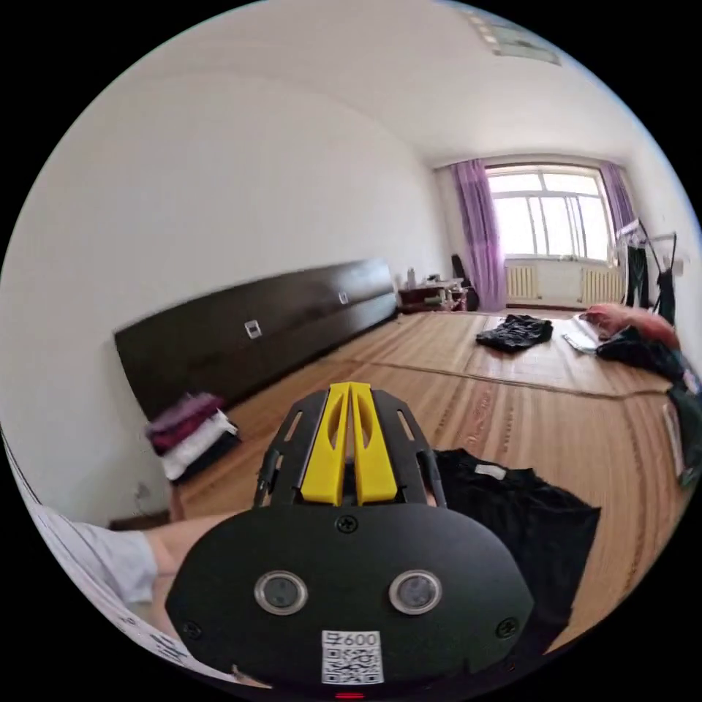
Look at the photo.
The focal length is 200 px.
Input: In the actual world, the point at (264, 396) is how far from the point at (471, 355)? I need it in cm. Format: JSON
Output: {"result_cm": 175.0}
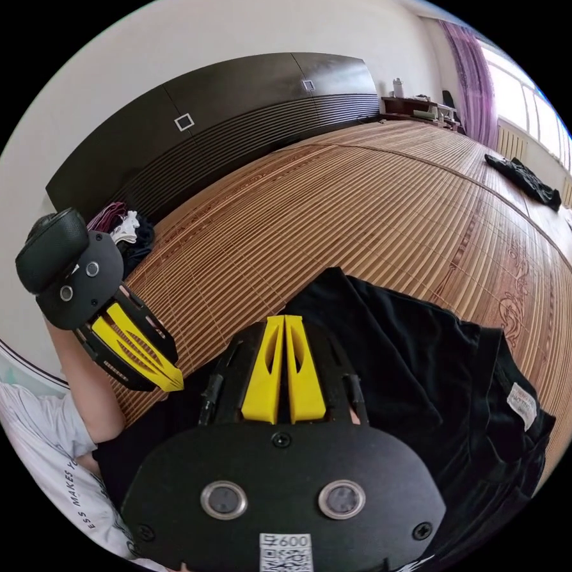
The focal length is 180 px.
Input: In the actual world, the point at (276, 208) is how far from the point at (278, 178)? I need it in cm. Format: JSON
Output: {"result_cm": 25.0}
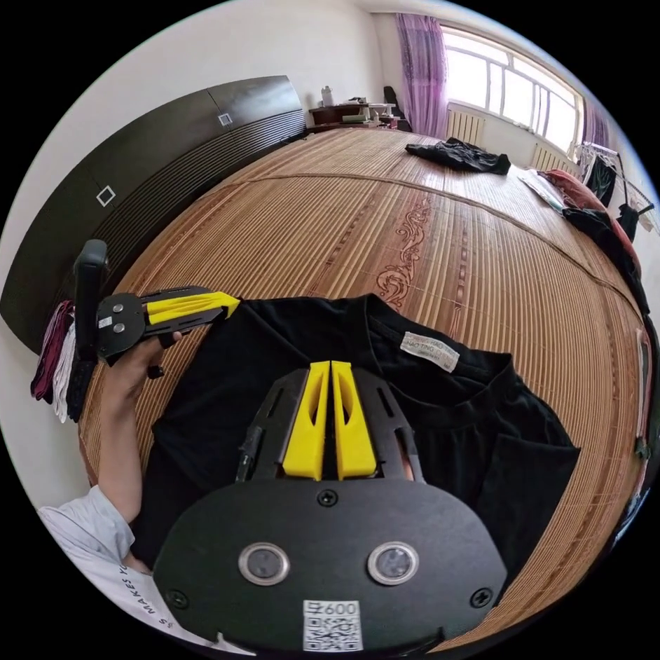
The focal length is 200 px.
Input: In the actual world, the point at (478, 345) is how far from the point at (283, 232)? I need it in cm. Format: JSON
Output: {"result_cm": 62.7}
